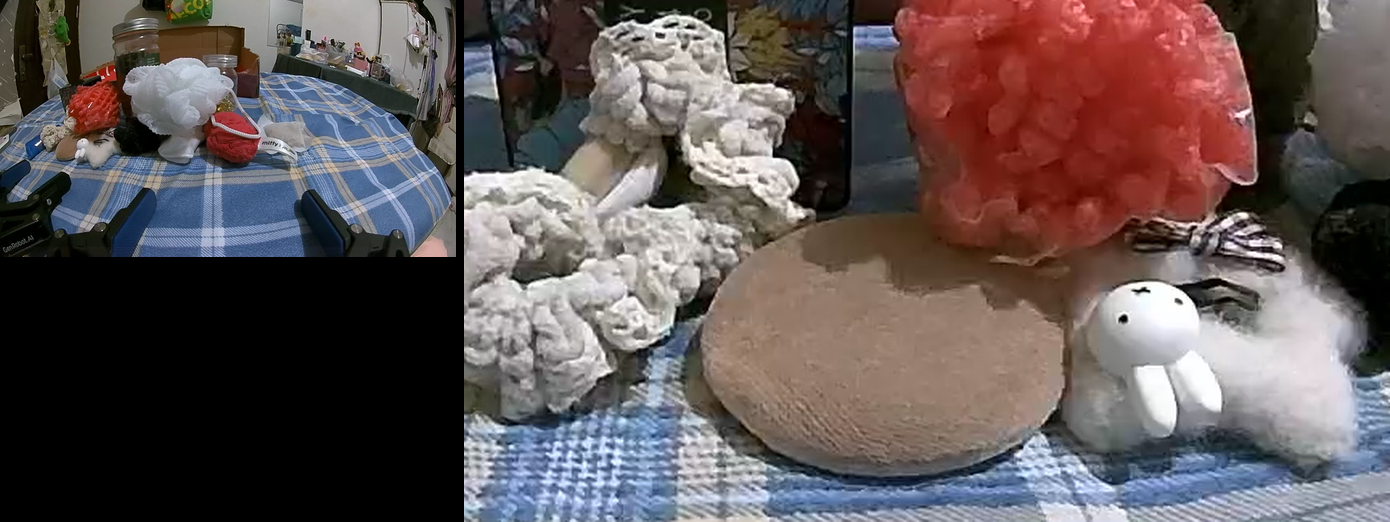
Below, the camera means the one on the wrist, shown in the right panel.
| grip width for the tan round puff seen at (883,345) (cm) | 5.2 |
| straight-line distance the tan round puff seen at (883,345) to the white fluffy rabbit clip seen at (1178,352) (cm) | 4.1 |
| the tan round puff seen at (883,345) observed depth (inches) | 5.5 |
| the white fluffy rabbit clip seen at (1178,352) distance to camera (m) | 0.128 |
